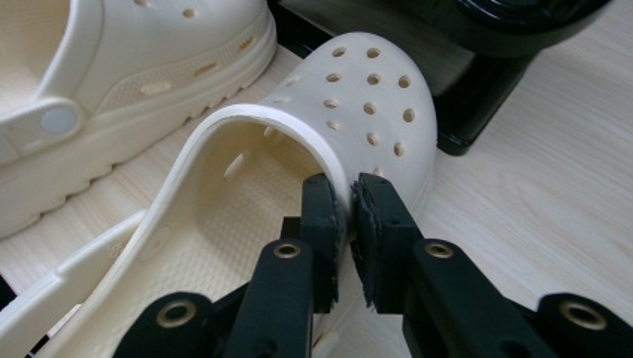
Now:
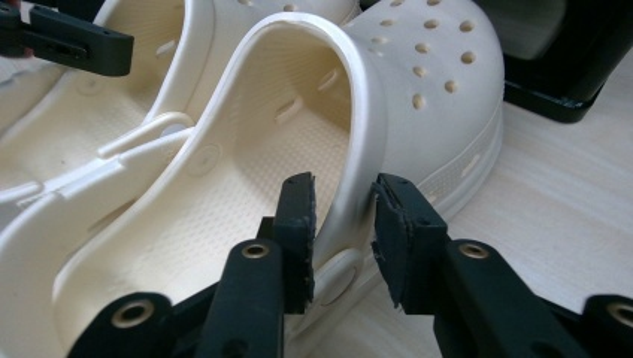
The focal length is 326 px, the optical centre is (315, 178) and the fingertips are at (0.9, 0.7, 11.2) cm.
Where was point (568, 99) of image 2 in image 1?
[457, 138]
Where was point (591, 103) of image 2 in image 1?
[472, 142]
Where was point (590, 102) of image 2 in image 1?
[471, 141]
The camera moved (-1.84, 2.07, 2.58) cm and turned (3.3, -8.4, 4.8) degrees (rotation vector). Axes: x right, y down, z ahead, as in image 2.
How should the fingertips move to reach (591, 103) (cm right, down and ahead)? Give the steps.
Match in image 1: (472, 142)
Lens distortion: small
With the camera's turn undone = (472, 142) rotated by (-3.3, 8.4, -4.8) degrees = (531, 142)
Shift in x = 531 - 591 = -60 px
Pixels from centre = 531 - 315 = 216 px
Depth = (focal length · move right - pixels from centre · move ahead) / shift = (326 · (-1.84) - 216 · 2.58) / (-60) = (-599.84 - 557.28) / (-60) = -1157.12 / (-60) = 19.3 cm
Right of the camera ≈ 16.5 cm
Down from the camera ≈ -4.5 cm
From the fingertips = (right, down, depth) - fingertips = (16.5, -4.5, 19.3) - (0.9, 0.7, 11.2) = (15.6, -5.2, 8.1) cm
Between the fingers? no
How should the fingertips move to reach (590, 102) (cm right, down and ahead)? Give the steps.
Match in image 1: (471, 141)
Lens distortion: small
With the camera's turn undone = (471, 141) rotated by (-3.3, 8.4, -4.8) degrees = (530, 142)
Shift in x = 530 - 590 = -60 px
Pixels from centre = 530 - 315 = 215 px
Depth = (focal length · move right - pixels from centre · move ahead) / shift = (326 · (-1.84) - 215 · 2.58) / (-60) = (-599.84 - 554.7) / (-60) = -1154.54 / (-60) = 19.2 cm
Right of the camera ≈ 16.4 cm
Down from the camera ≈ -4.6 cm
From the fingertips = (right, down, depth) - fingertips = (16.4, -4.6, 19.2) - (0.9, 0.7, 11.2) = (15.5, -5.3, 8.0) cm
Between the fingers? no
